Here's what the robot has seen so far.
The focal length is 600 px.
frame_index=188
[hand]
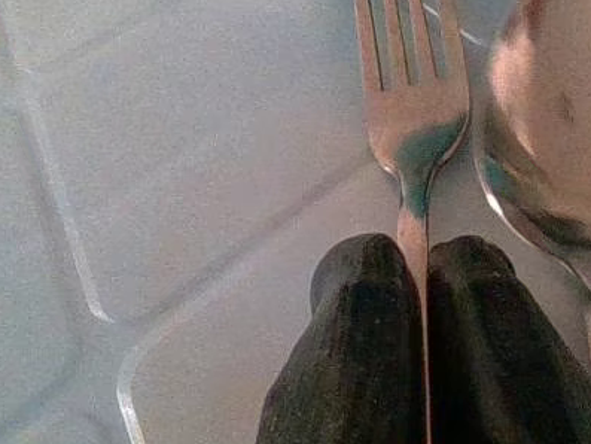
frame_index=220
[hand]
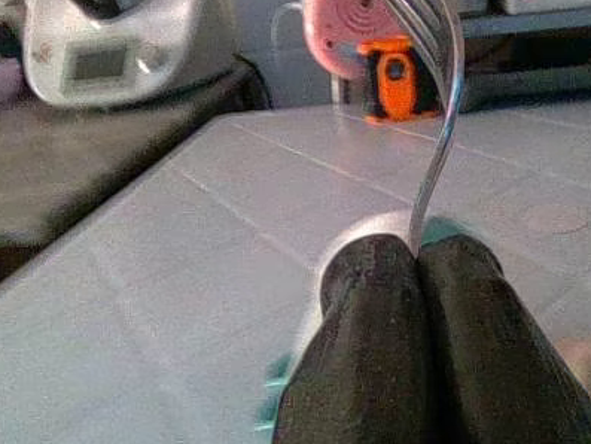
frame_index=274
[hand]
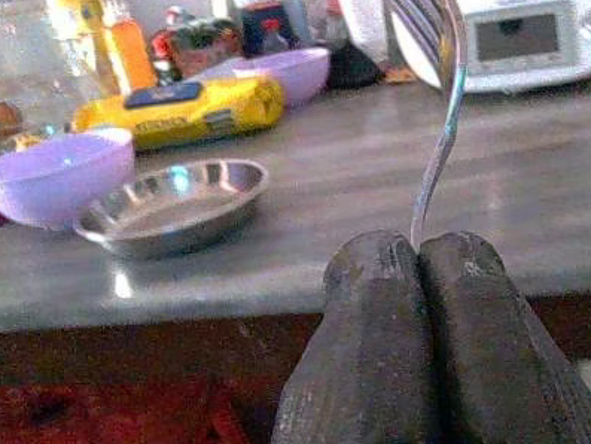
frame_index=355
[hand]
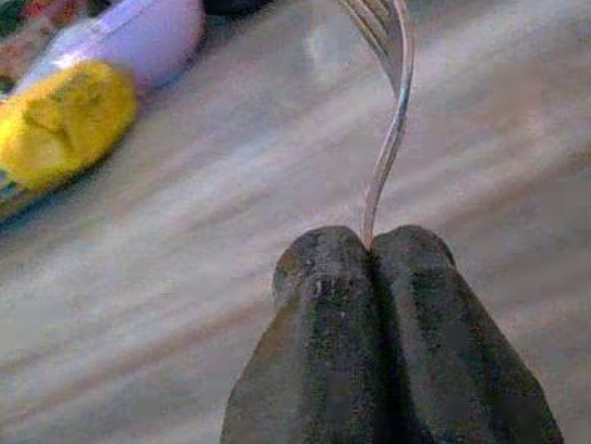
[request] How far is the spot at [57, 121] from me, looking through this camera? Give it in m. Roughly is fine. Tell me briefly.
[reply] The camera is 0.41 m from the spot at [57, 121].
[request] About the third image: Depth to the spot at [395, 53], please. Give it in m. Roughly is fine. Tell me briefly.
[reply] The depth is 0.92 m.
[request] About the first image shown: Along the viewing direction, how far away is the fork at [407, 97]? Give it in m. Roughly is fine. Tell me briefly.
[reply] 0.13 m, roughly.
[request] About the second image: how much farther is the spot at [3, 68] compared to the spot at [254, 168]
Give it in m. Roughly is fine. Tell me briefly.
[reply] The spot at [3, 68] is 0.51 m farther back.
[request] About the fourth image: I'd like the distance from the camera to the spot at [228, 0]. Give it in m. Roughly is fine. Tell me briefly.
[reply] 0.52 m.
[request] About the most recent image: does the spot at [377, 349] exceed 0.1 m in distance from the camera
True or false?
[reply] false
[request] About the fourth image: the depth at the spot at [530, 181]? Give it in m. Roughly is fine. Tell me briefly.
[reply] Depth: 0.16 m.
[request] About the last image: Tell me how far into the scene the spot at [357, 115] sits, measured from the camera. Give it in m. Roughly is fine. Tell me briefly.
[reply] Somewhere near 0.26 m.
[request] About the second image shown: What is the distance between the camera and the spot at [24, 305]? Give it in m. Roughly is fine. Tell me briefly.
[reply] Estimated at 0.40 m.
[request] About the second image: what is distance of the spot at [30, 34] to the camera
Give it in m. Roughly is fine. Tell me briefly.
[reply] That's 0.95 m.
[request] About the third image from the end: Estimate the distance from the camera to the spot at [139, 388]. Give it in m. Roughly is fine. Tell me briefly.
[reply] Depth: 0.30 m.
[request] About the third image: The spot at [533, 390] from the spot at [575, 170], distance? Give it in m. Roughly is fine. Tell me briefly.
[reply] approx 0.45 m
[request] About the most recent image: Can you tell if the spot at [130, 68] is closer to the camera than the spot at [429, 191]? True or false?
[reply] false
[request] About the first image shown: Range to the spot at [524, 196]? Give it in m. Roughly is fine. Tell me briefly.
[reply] Roughly 0.10 m.
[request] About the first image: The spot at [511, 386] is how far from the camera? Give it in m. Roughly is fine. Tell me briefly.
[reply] Roughly 0.06 m from the viewpoint.
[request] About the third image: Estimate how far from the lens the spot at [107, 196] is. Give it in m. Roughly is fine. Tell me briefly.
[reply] Estimated at 0.54 m.
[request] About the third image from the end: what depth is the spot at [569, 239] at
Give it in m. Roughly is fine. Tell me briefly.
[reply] Somewhere near 0.36 m.
